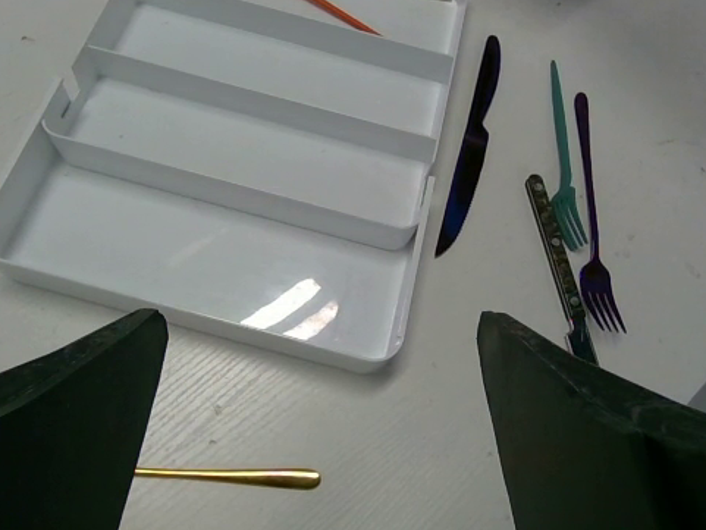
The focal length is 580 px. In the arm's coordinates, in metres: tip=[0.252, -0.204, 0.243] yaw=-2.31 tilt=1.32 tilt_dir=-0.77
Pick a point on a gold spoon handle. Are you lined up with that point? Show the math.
Gold spoon handle: pixel (228, 477)
Spot straight below the gripper: (286, 442)
Gap right in the image ≈ -0.034 m
Gap up in the image ≈ -0.022 m
Image right, in the arm's axes = (cos(yaw), sin(yaw)) = (cos(-2.31), sin(-2.31)) = (-0.674, -0.739)
Image up, in the arm's axes = (-sin(yaw), cos(yaw)) = (0.739, -0.674)
Move = gap right * image right + gap up * image up = -0.034 * (-0.674, -0.739) + (-0.022) * (0.739, -0.674) = (0.007, 0.040) m
Target = tip + move = (0.252, -0.204) + (0.007, 0.040) = (0.259, -0.164) m
Length of the move = sqrt(0.007^2 + 0.040^2) = 0.041 m
Lined up (within 0.02 m)? 0.041 >= 0.02, so no
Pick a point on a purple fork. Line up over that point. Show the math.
Purple fork: pixel (596, 279)
Spot straight below the gripper: (286, 442)
Gap right in the image ≈ 0.222 m
Gap up in the image ≈ 0.117 m
Image right, in the arm's axes = (cos(yaw), sin(yaw)) = (cos(-2.31), sin(-2.31)) = (-0.674, -0.739)
Image up, in the arm's axes = (-sin(yaw), cos(yaw)) = (0.739, -0.674)
Move = gap right * image right + gap up * image up = 0.222 * (-0.674, -0.739) + 0.117 * (0.739, -0.674) = (-0.063, -0.243) m
Target = tip + move = (0.252, -0.204) + (-0.063, -0.243) = (0.189, -0.447) m
Length of the move = sqrt((-0.063)^2 + (-0.243)^2) = 0.251 m
Lined up already (within 0.02 m)? 0.251 >= 0.02, so no
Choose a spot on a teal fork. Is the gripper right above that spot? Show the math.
Teal fork: pixel (564, 173)
Spot straight below the gripper: (286, 442)
Gap right in the image ≈ 0.209 m
Gap up in the image ≈ 0.204 m
Image right, in the arm's axes = (cos(yaw), sin(yaw)) = (cos(-2.31), sin(-2.31)) = (-0.674, -0.739)
Image up, in the arm's axes = (-sin(yaw), cos(yaw)) = (0.739, -0.674)
Move = gap right * image right + gap up * image up = 0.209 * (-0.674, -0.739) + 0.204 * (0.739, -0.674) = (0.010, -0.292) m
Target = tip + move = (0.252, -0.204) + (0.010, -0.292) = (0.262, -0.496) m
Length of the move = sqrt(0.010^2 + (-0.292)^2) = 0.292 m
Lined up (within 0.02 m)? 0.292 >= 0.02, so no
